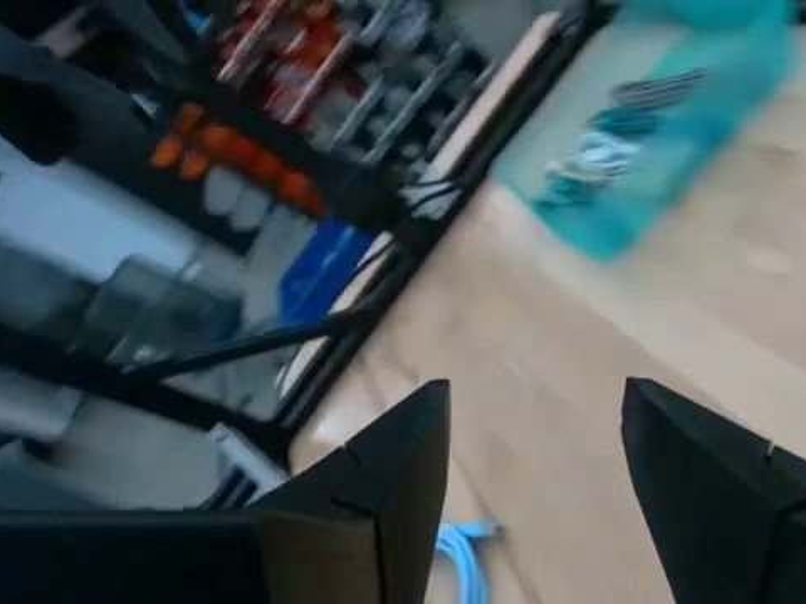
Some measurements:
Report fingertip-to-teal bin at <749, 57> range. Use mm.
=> Around 437 millimeters
